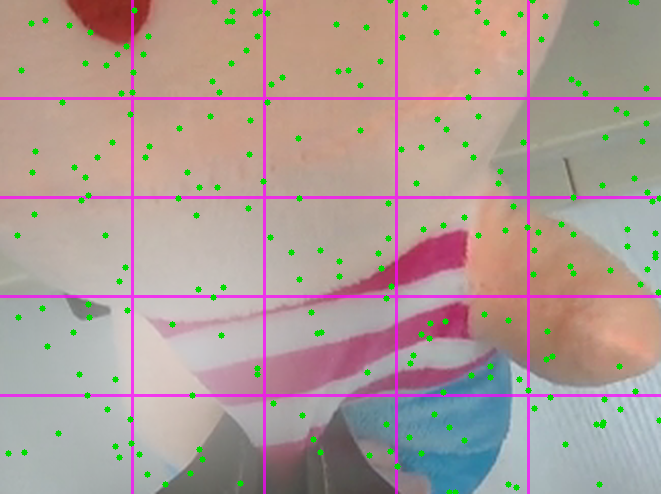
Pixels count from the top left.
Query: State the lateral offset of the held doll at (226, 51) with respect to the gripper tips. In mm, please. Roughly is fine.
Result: left: 6
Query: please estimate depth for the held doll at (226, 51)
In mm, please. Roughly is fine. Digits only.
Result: 77
